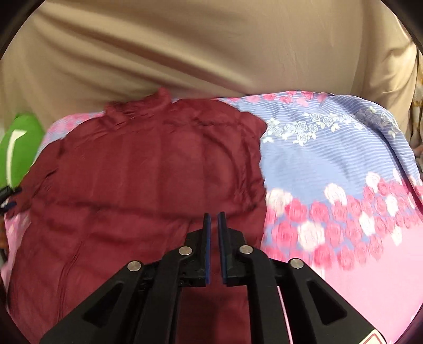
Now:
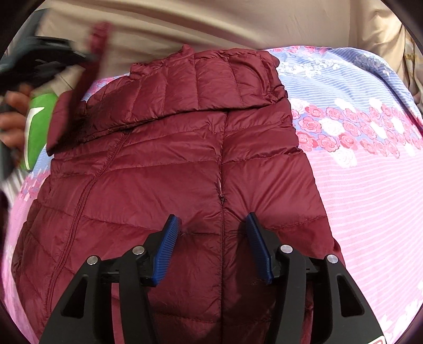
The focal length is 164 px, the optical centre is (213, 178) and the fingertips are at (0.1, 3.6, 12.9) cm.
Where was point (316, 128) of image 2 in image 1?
[291, 241]
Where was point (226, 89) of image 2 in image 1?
[192, 187]
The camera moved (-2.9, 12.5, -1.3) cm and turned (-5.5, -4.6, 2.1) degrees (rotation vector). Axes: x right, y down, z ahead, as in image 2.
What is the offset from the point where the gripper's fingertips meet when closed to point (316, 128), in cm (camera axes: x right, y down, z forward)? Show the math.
In image 1: (291, 241)
Lens distortion: too large to triangulate
Estimated depth ≈ 18.3 cm
Right of the camera ≈ 14.0 cm
Down from the camera ≈ -6.8 cm
From the fingertips = (right, down, depth) - fingertips = (14.0, -6.8, 18.3) - (0.1, 3.6, 12.9) = (13.9, -10.4, 5.4) cm
Is that point where the fingertips would close? no
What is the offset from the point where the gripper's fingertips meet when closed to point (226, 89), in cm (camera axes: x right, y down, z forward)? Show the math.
In image 1: (192, 187)
Lens distortion: too large to triangulate
Estimated depth ≈ 21.9 cm
Right of the camera ≈ 2.1 cm
Down from the camera ≈ -13.4 cm
From the fingertips = (right, down, depth) - fingertips = (2.1, -13.4, 21.9) - (0.1, 3.6, 12.9) = (2.0, -17.0, 9.0) cm
Is that point where the fingertips would close? no
